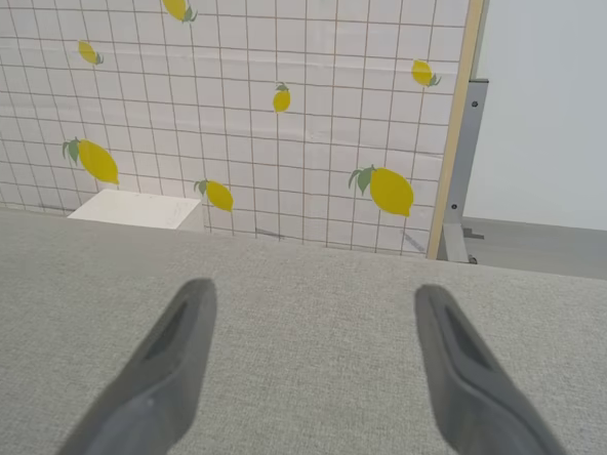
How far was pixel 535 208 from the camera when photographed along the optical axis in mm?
1067

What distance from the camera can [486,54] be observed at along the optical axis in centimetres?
94.1

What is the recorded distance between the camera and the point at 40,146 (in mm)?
1028

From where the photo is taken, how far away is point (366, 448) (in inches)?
10.32

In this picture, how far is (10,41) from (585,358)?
103.2 cm

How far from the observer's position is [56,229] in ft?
1.55

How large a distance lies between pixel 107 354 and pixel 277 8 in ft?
2.17

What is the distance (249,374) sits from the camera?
304 mm

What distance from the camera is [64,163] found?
3.408 feet

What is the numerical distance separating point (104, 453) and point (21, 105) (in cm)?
109.4

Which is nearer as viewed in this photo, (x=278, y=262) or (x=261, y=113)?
(x=278, y=262)

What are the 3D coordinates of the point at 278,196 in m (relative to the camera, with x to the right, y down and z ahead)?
(-0.044, -0.060, 0.971)

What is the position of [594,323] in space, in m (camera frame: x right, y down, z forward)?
(0.213, 0.070, 0.366)

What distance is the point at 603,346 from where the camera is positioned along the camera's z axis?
342 mm

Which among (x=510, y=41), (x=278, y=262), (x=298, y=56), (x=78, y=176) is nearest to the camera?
(x=278, y=262)

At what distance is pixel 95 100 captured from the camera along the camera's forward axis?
953 millimetres

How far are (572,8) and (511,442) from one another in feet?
3.31

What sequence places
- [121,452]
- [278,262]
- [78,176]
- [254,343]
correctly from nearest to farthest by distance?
[121,452] → [254,343] → [278,262] → [78,176]

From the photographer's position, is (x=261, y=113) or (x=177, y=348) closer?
(x=177, y=348)

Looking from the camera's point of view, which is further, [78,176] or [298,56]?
[78,176]

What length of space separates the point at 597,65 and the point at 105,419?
1.06 m

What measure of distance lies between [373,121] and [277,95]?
6.71 inches

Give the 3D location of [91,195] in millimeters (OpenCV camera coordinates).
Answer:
(-440, -68, 1061)
